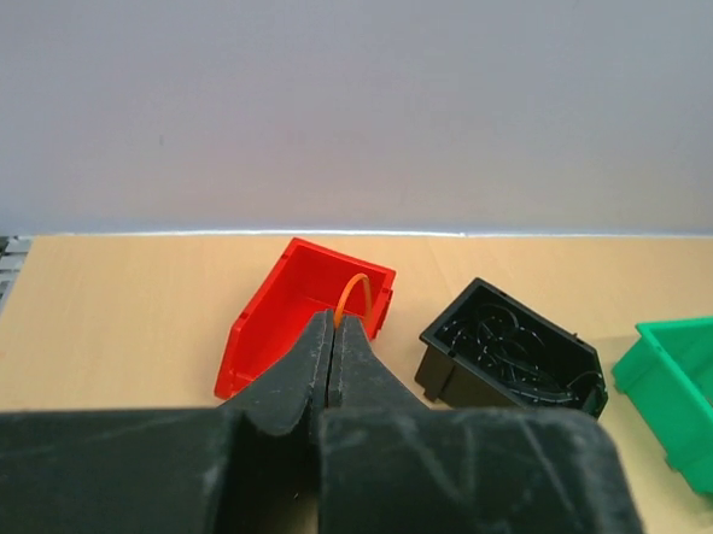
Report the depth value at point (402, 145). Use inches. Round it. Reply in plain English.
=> The z-distance from the camera to point (402, 145) is 23 inches.
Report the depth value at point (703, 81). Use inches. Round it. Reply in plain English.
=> The z-distance from the camera to point (703, 81) is 23 inches.
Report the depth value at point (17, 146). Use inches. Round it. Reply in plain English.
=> The z-distance from the camera to point (17, 146) is 20 inches.
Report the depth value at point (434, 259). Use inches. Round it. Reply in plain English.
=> The z-distance from the camera to point (434, 259) is 26 inches.
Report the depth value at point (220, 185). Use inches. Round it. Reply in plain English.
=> The z-distance from the camera to point (220, 185) is 23 inches.
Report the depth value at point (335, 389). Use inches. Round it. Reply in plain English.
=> The z-distance from the camera to point (335, 389) is 3 inches.
